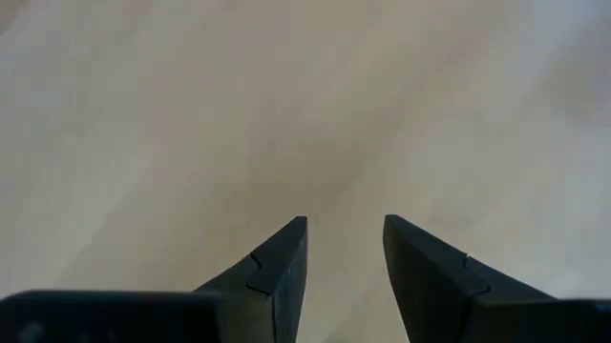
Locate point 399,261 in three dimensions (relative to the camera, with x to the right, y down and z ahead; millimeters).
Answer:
(26, 25, 87)

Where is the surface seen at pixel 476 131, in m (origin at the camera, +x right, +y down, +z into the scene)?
(0.103, -0.027, 0.187)

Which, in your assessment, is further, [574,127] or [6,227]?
[574,127]

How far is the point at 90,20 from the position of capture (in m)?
0.151

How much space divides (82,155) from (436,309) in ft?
0.551

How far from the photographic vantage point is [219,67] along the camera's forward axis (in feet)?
0.530

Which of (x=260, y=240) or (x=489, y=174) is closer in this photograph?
(x=260, y=240)

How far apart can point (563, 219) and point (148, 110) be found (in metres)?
0.257

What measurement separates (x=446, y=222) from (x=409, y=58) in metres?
0.100

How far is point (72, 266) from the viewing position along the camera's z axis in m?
0.151

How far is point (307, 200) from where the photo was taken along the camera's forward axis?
17.1 centimetres

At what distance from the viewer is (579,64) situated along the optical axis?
196 mm

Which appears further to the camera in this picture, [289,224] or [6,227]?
[6,227]

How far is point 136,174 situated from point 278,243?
0.110 m

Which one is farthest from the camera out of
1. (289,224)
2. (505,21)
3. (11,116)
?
(505,21)

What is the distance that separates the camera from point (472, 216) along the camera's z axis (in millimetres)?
188

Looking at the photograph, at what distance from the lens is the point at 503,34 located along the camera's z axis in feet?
0.614

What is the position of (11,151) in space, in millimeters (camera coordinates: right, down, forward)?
(-141, -11, 146)

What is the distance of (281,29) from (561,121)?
0.185 m

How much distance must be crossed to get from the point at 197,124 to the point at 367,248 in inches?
4.55

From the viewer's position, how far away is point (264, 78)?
16.6 centimetres

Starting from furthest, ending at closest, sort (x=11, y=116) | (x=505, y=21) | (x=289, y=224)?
1. (x=505, y=21)
2. (x=11, y=116)
3. (x=289, y=224)

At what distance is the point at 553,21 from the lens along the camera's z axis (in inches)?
7.56
